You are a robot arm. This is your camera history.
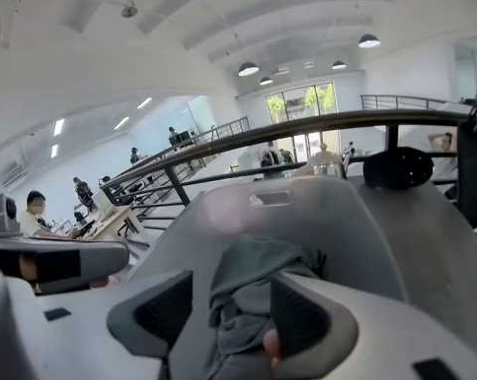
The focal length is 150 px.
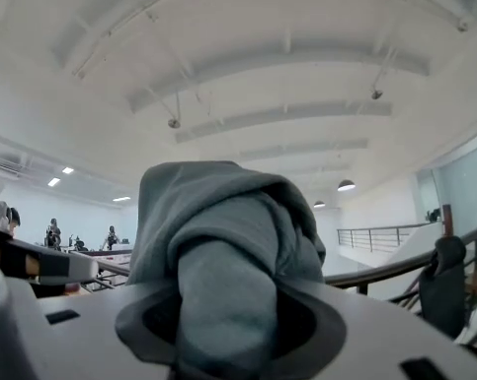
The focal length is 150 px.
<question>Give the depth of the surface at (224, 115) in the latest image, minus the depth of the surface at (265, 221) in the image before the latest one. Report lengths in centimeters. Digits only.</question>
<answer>285.8</answer>
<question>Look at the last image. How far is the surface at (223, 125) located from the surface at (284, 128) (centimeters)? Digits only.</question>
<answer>150.8</answer>
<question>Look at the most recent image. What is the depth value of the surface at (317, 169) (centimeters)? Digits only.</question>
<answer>523.9</answer>
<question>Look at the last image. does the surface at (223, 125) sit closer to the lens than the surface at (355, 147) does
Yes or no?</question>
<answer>Yes.</answer>
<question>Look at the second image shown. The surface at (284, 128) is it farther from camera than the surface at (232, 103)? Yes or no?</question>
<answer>Yes.</answer>
